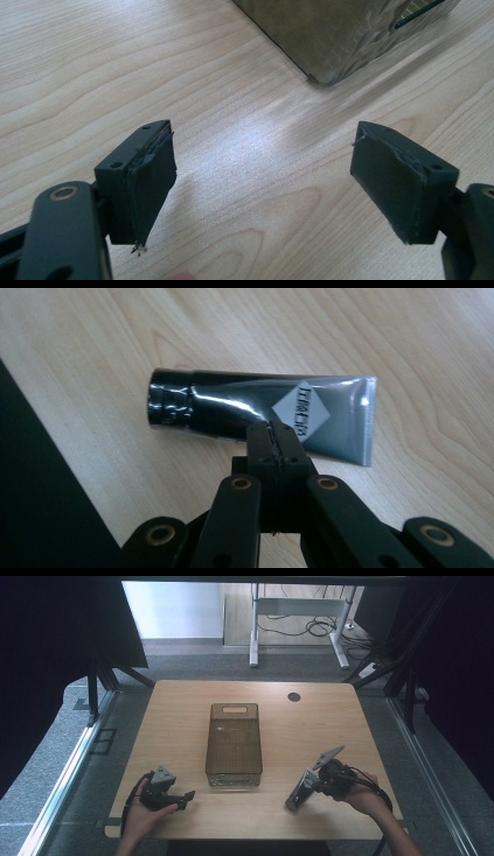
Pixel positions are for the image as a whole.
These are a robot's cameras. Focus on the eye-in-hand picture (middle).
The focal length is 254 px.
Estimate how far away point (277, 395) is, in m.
0.151
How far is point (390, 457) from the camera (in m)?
0.175
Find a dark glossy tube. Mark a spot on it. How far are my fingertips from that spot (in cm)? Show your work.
Where the fingertips would meet: pixel (266, 442), depth ≈ 11.2 cm
Dark glossy tube: pixel (233, 407), depth ≈ 14.7 cm
Ahead = object depth - fingertip depth = 14.7 - 11.2 = 3.5 cm
Right of the fingertips ≈ -1.6 cm
Down from the fingertips ≈ -1.8 cm
Total distance = sqrt(ahead^2 + right^2 + down^2) = sqrt(3.5^2 + (-1.6)^2 + (-1.8)^2) = 4.2 cm
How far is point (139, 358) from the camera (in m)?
0.183
